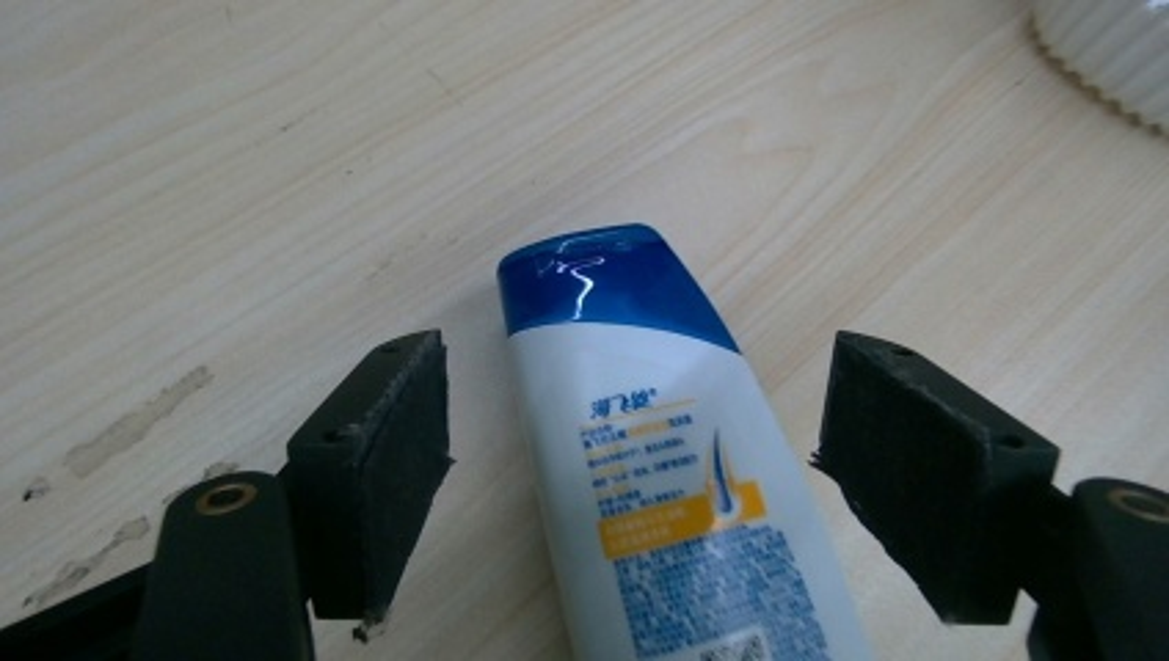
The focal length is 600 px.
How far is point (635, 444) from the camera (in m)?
0.122
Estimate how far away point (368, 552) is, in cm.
6.9
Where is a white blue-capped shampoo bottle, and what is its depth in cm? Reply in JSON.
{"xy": [698, 579], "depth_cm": 11.4}
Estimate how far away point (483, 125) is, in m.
0.189
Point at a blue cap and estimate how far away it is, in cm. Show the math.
Location: (599, 276)
Opposite edges: (500, 272), (701, 289)
Size in pixels = sqrt((701 - 500)**2 + (289 - 272)**2) = 202 px
Physical size ~ 4.8 cm
Depth = focal length * physical size / size in pixels = 600 * 4.8 / 202 = 14.3 cm
